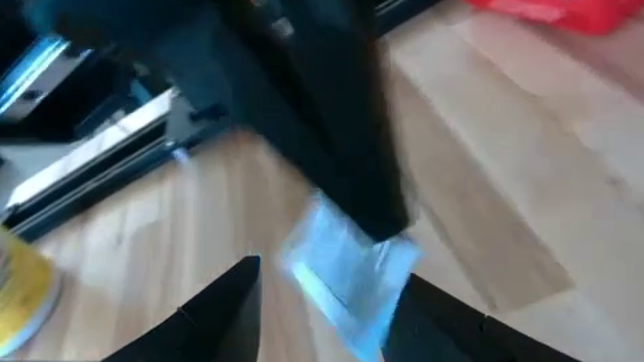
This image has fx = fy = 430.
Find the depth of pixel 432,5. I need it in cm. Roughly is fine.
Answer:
Approx. 43 cm.
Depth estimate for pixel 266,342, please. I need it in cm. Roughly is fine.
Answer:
Approx. 26 cm.
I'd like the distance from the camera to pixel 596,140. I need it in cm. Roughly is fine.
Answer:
Approx. 25 cm.
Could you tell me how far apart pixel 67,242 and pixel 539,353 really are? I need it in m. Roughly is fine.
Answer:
Approx. 0.51 m.
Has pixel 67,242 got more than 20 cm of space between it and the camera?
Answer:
Yes.
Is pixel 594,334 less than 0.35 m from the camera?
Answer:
Yes.
